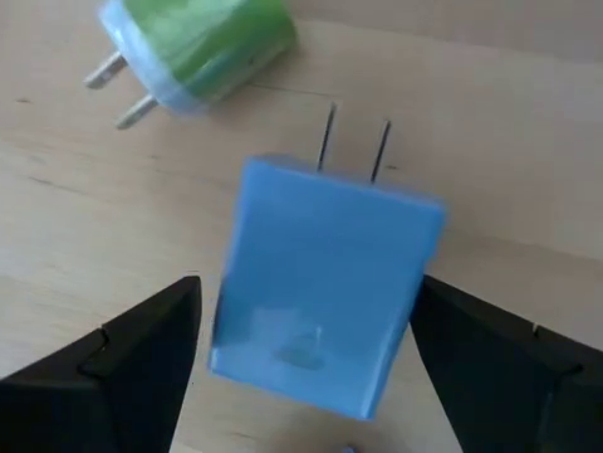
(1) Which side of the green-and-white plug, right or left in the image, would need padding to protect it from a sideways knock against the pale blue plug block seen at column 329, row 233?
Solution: right
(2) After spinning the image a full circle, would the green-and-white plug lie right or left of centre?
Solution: left
